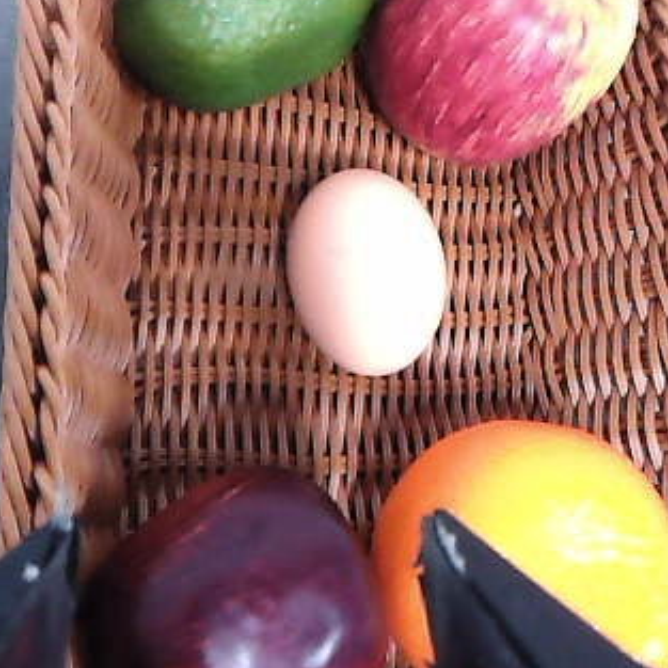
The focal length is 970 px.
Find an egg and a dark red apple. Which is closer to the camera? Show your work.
Egg: pixel (363, 259), depth ≈ 25.9 cm
Dark red apple: pixel (229, 619), depth ≈ 20.1 cm
Depths: 20.1 < 25.9
Closer to the camera: dark red apple
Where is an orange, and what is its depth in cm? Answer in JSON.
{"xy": [553, 498], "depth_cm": 23.1}
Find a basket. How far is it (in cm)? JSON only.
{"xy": [163, 366], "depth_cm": 27.5}
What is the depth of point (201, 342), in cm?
28.0
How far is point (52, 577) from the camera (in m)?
0.109
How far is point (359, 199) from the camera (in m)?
0.266
